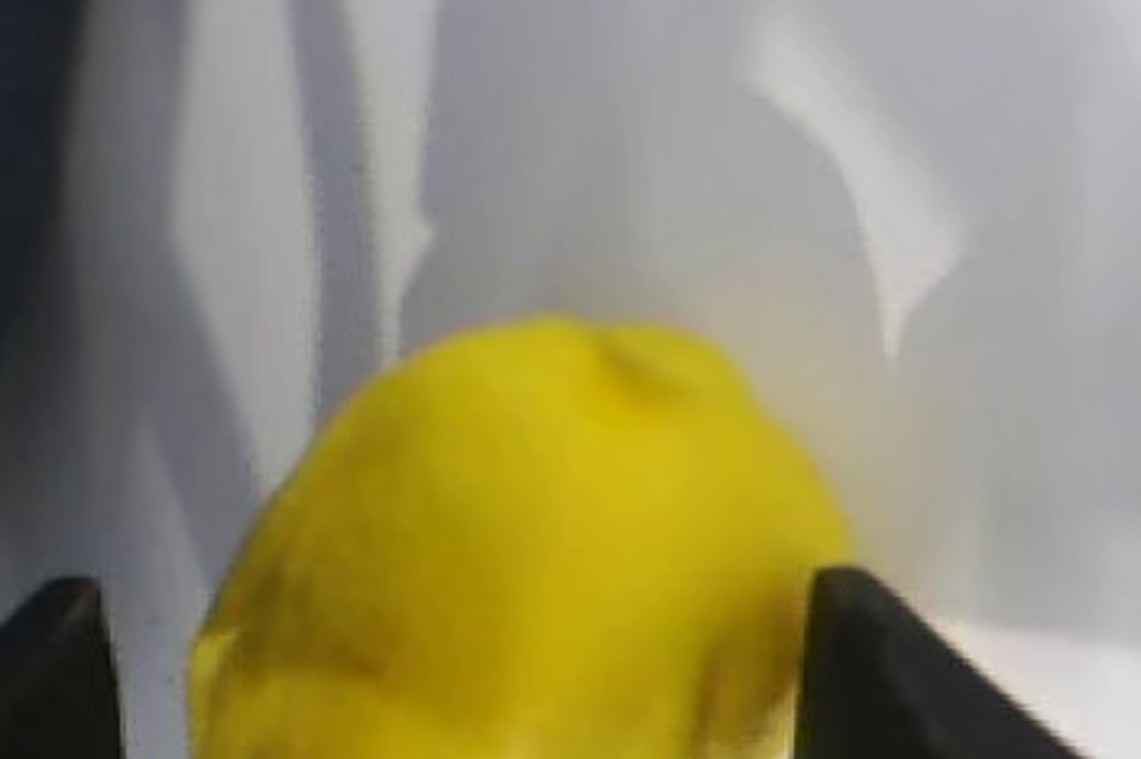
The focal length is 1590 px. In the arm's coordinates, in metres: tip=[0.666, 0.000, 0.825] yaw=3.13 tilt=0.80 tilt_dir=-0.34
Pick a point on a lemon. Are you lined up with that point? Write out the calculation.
Lemon: at (507, 669)
Where the gripper would land, going straight down: (448, 682)
Offset right in the image: about 0.003 m
Offset up in the image: about 0.001 m
Image right, in the arm's axes = (cos(yaw), sin(yaw)) = (cos(3.13), sin(3.13)) = (-1.000, 0.012)
Image up, in the arm's axes = (-sin(yaw), cos(yaw)) = (-0.012, -1.000)
Move = offset right * image right + offset up * image up = 0.003 * (-1.000, 0.012) + 0.001 * (-0.012, -1.000) = (-0.003, -0.001) m
Target = tip + move = (0.666, 0.000) + (-0.003, -0.001) = (0.663, -0.001) m
Distance to move = sqrt((-0.003)^2 + (-0.001)^2) = 0.003 m
Lined up (within 0.02 m)? 0.003 < 0.02, so yes
